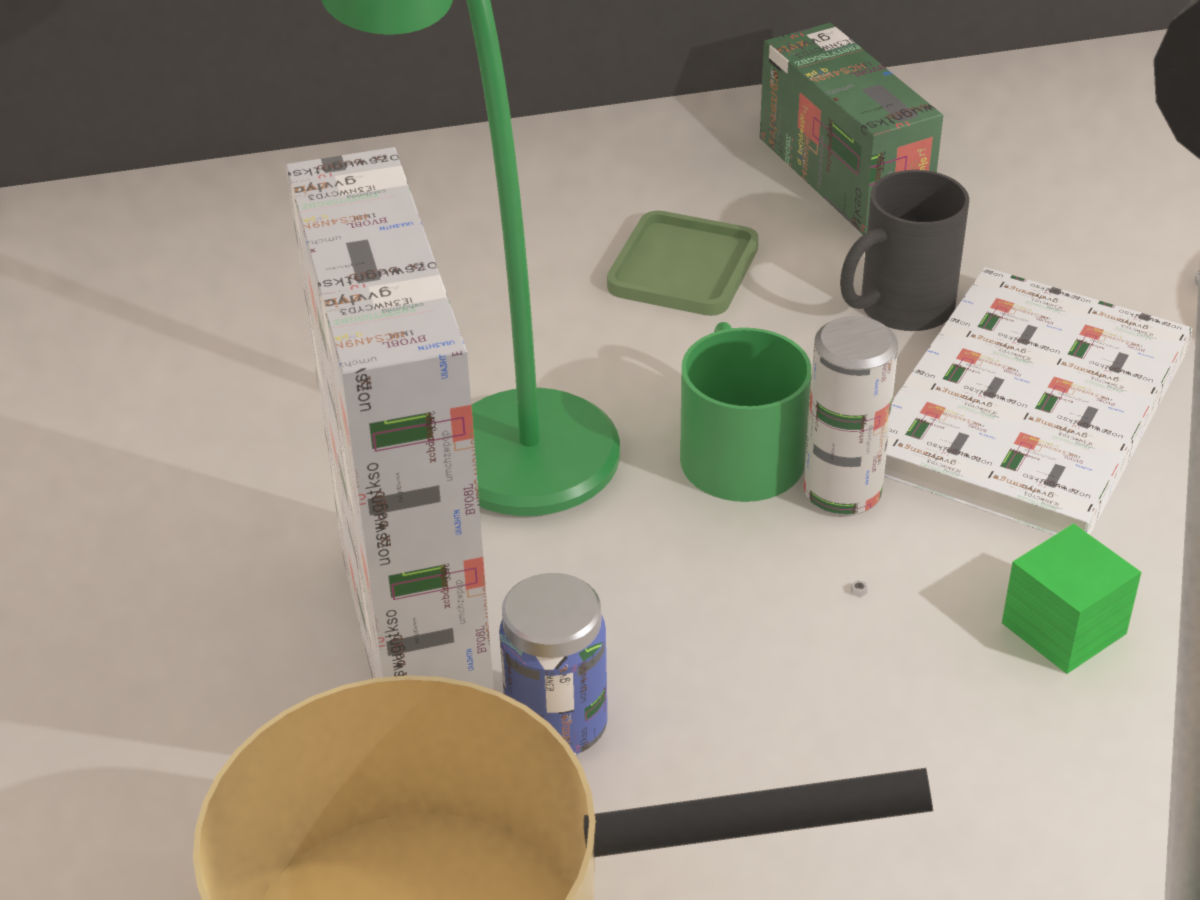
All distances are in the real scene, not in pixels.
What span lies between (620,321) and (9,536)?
1.544ft

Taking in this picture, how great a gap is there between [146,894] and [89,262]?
0.622m

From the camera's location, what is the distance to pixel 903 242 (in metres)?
1.386

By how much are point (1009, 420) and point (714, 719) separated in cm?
33.0

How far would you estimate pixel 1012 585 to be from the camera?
1.184m

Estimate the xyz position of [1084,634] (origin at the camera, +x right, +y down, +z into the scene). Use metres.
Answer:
(0.294, 0.112, 1.161)

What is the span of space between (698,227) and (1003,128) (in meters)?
0.308

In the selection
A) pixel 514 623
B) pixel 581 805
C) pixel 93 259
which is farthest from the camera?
pixel 93 259

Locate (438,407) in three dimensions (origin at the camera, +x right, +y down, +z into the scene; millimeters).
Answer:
(-80, -21, 950)

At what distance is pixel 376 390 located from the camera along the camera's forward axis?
0.933m

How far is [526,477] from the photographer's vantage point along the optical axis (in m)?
1.293

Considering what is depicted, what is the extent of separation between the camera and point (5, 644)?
1210mm

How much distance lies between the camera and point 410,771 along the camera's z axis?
1076mm

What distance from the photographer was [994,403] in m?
1.339

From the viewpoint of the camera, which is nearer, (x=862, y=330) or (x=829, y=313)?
(x=862, y=330)

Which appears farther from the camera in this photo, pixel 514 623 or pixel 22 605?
pixel 22 605

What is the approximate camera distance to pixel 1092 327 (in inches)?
55.19
